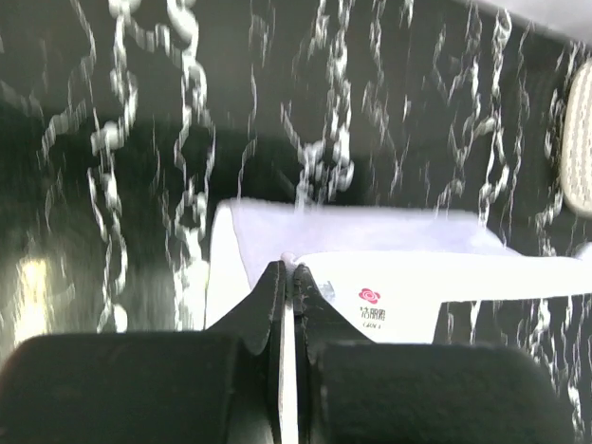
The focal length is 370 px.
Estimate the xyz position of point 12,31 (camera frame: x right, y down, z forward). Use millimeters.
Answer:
(-185, -124, 241)

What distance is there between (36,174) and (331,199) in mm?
228

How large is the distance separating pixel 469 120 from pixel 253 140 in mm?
248

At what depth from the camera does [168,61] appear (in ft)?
0.916

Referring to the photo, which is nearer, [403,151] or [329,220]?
[329,220]

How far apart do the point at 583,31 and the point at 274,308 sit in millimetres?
567

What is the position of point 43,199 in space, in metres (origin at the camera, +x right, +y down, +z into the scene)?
(-0.173, -0.015, 0.251)

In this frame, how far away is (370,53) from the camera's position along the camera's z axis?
13.78 inches

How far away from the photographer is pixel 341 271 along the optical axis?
163 mm

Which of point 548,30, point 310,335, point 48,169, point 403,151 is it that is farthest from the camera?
point 548,30

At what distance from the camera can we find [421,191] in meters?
0.382

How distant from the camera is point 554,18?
1.417ft

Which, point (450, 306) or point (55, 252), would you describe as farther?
point (450, 306)

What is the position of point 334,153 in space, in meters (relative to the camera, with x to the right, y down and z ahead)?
(0.035, -0.063, 0.339)

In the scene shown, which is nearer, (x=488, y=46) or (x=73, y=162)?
(x=73, y=162)

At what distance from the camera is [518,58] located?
0.431 m

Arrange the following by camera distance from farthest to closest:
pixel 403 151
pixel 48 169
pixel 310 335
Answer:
pixel 403 151 > pixel 48 169 > pixel 310 335

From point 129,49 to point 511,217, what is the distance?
433 mm

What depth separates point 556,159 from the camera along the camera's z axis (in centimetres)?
46.7

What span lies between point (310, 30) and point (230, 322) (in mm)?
307

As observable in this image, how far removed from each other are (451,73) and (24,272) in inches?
16.67

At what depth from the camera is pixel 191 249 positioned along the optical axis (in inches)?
11.51

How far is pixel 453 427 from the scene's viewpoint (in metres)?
0.029
